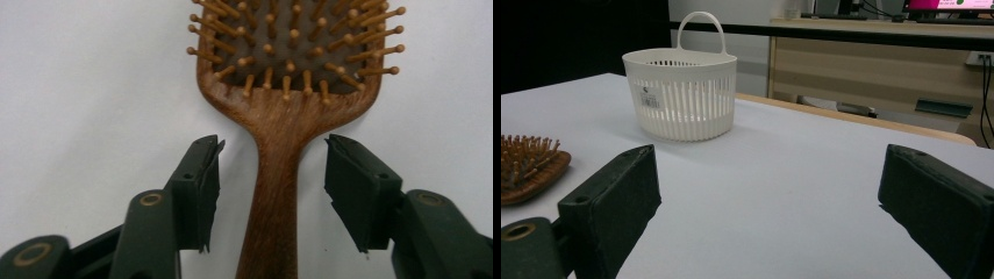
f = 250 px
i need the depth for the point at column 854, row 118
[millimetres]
489
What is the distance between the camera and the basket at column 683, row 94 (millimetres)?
302
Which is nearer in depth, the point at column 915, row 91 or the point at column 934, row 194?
point at column 934, row 194
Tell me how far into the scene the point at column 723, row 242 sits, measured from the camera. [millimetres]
193
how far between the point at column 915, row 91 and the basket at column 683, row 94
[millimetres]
1312
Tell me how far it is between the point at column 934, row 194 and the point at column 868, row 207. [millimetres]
174
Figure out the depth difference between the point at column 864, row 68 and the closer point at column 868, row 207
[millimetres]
1066
